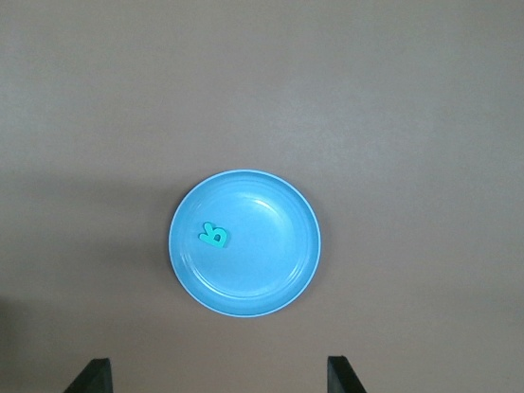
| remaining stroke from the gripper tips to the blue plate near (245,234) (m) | 0.33 |
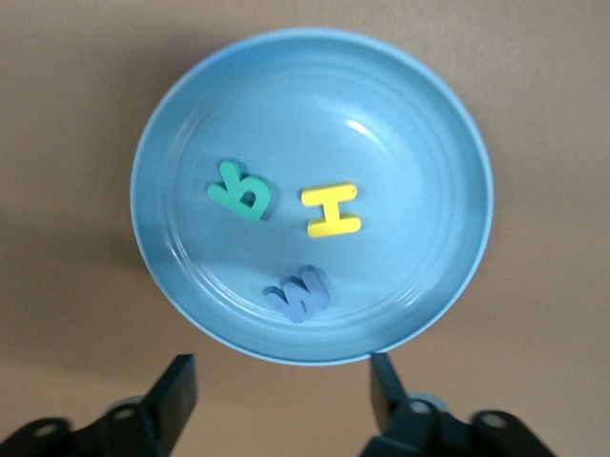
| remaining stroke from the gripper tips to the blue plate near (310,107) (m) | 0.04 |
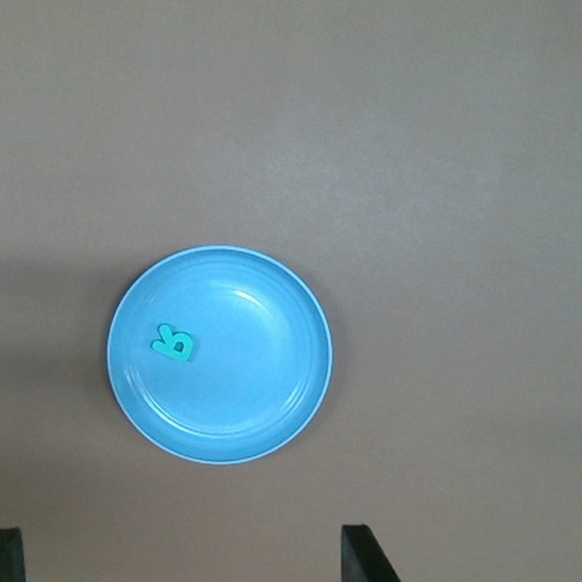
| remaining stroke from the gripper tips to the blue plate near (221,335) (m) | 0.33 |
